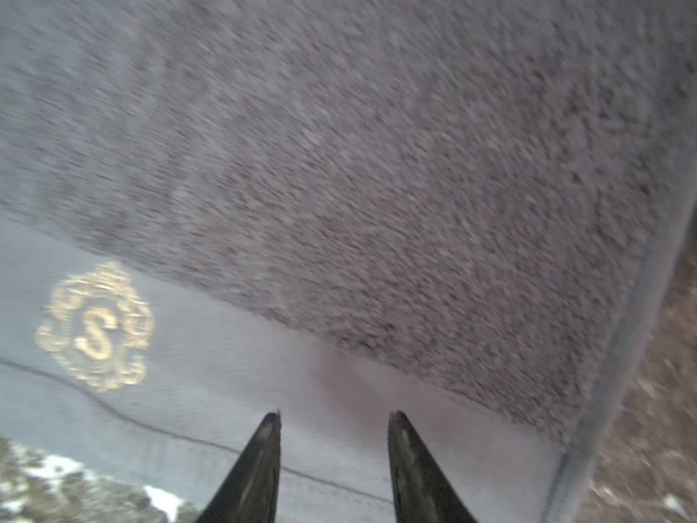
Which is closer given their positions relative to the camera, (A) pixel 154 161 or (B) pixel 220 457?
(A) pixel 154 161

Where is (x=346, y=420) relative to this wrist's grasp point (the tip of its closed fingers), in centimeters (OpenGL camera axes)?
(0.5, -1.9, -4.2)

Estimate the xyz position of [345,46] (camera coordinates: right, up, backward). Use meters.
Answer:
(-0.001, 0.078, -0.113)

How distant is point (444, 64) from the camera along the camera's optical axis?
4.61 inches

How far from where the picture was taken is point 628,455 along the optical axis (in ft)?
0.48

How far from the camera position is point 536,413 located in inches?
5.57

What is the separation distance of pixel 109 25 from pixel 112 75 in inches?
0.66

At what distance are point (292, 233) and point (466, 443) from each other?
12.1 centimetres

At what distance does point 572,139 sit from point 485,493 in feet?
0.50

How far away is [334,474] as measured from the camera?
137 mm

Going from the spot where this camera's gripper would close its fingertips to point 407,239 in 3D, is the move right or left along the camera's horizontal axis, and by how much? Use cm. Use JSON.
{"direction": "right", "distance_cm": 3.0}

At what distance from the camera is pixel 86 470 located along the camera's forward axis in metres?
0.13

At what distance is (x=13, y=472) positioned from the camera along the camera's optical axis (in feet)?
0.42

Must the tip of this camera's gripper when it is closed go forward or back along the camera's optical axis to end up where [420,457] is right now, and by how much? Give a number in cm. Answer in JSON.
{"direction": "back", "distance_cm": 2.1}

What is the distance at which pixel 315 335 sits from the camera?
129mm

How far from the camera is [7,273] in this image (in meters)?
0.11

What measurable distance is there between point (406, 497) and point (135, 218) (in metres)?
0.13

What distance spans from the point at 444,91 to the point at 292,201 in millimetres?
72

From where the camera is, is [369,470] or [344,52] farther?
[369,470]

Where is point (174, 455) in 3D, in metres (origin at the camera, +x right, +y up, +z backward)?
(-0.081, -0.084, -0.131)

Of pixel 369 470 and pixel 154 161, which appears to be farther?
pixel 369 470

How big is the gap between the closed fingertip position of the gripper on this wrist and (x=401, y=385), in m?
0.05

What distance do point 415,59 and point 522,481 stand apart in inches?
7.19

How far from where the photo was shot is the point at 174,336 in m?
0.12

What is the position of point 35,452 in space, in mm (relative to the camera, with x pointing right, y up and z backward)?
(-145, -83, -127)
